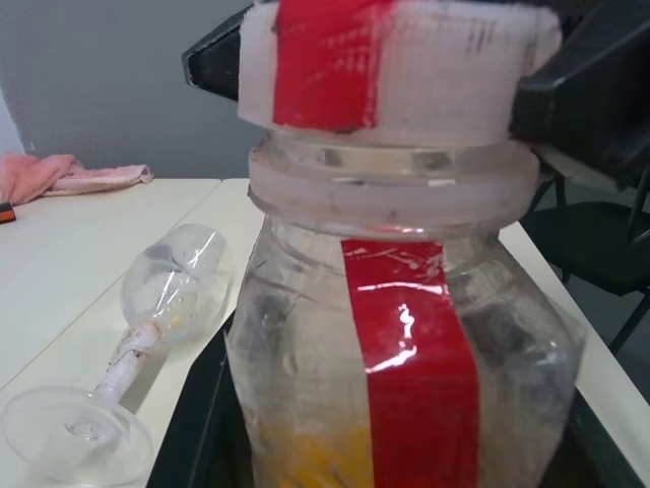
Need the farther of the spot at (173, 247) and the spot at (128, 187) from the camera.
a) the spot at (128, 187)
b) the spot at (173, 247)
-> a
Under 1 m from the camera, the spot at (21, 220)?
a) Yes
b) No
-> a
camera to the spot at (102, 309) distance pls
a) 0.165 m
b) 0.339 m
c) 0.080 m
-> b
Give me the range from the camera to the spot at (201, 313).
a) 1.173 m
b) 0.305 m
c) 0.478 m
d) 0.748 m
-> b
Which is farther from the spot the photo was taken from, the spot at (121, 403) or the spot at (57, 300)?
a) the spot at (121, 403)
b) the spot at (57, 300)
-> b
